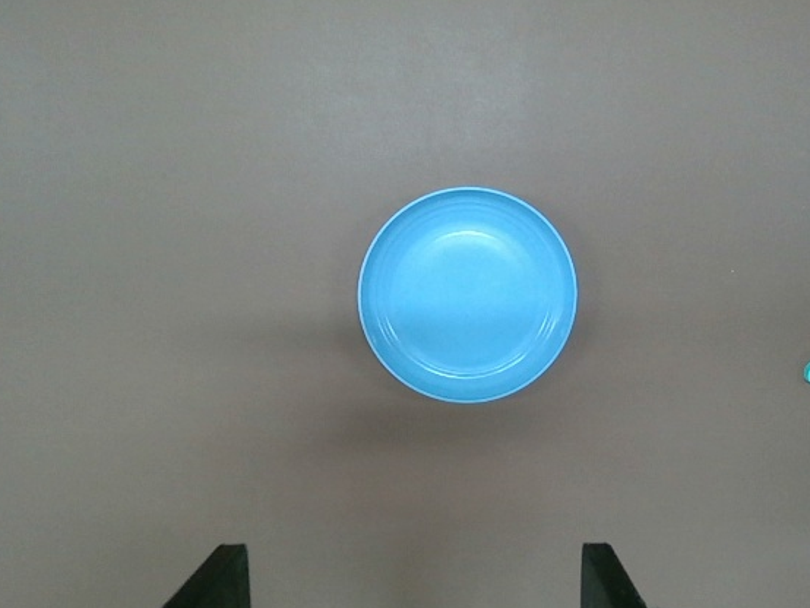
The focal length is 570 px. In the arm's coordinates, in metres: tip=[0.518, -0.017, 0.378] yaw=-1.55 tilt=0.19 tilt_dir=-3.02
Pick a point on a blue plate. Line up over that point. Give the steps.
Blue plate: pixel (465, 294)
Where the gripper would land: (432, 297)
Gap right in the picture ≈ 0.031 m
Gap up in the picture ≈ 0.002 m
Picture right, in the arm's axes = (cos(yaw), sin(yaw)) = (cos(-1.55), sin(-1.55)) = (0.021, -1.000)
Picture up, in the arm's axes = (-sin(yaw), cos(yaw)) = (1.000, 0.021)
Move = gap right * picture right + gap up * picture up = 0.031 * (0.021, -1.000) + 0.002 * (1.000, 0.021) = (0.003, -0.031) m
Goal = tip + move = (0.518, -0.017) + (0.003, -0.031) = (0.521, -0.048) m
Length of the move = sqrt(0.003^2 + (-0.031)^2) = 0.031 m
Lined up before the move (within 0.02 m)? 0.031 >= 0.02, so no
